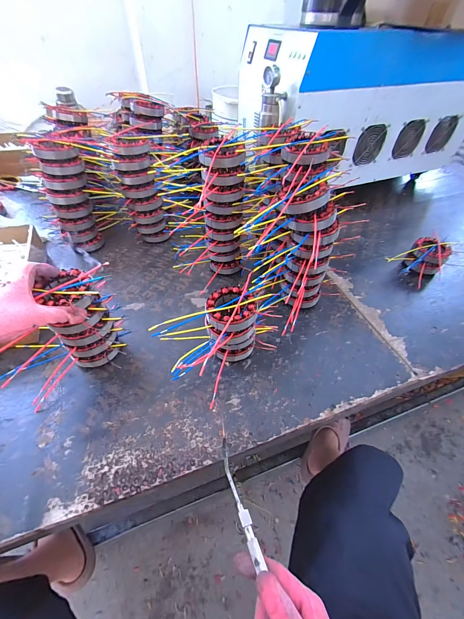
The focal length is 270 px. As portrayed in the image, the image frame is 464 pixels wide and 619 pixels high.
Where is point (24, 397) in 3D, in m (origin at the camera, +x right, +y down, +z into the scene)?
(-0.352, 0.148, 0.449)

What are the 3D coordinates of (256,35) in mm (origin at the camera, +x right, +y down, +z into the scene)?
(70, -798, 773)

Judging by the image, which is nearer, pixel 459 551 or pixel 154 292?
pixel 154 292

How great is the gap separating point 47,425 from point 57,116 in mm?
805

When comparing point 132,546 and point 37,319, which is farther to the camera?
point 132,546

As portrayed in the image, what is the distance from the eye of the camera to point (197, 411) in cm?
44.4

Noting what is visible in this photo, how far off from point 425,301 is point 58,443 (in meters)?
0.794

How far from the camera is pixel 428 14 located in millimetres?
635

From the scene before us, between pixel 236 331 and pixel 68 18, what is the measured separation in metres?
1.958

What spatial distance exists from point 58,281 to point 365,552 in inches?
22.05

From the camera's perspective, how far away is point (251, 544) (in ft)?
0.917

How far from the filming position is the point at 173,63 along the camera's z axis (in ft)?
3.927

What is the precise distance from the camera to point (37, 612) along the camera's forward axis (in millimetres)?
365

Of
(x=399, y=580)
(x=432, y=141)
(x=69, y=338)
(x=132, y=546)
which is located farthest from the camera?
(x=432, y=141)

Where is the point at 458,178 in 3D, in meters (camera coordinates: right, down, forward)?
(0.990, -0.574, 1.163)

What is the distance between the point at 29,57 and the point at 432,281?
2108 millimetres

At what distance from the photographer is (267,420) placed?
437 mm

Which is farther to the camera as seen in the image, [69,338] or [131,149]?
[131,149]

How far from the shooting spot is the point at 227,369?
1.632 ft

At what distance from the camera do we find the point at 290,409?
1.474 feet

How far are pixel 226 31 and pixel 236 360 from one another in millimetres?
1469

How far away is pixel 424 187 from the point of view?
107.2 centimetres

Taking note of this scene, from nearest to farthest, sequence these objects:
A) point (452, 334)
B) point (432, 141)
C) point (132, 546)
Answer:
point (452, 334)
point (132, 546)
point (432, 141)
